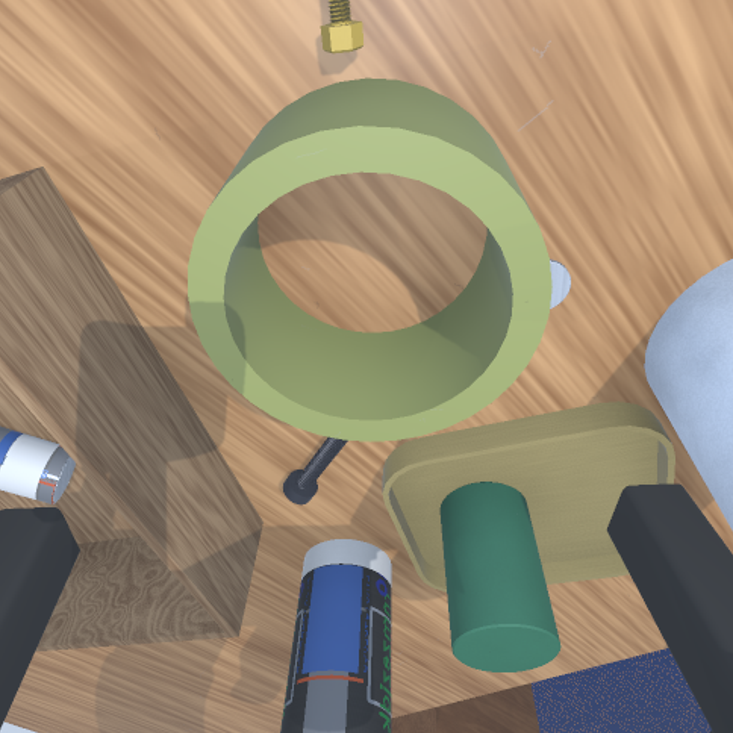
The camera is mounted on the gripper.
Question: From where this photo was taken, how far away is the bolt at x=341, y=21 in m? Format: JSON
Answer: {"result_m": 0.138}

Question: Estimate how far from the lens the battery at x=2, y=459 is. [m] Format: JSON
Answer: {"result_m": 0.222}

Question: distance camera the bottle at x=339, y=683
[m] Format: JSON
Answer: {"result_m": 0.231}

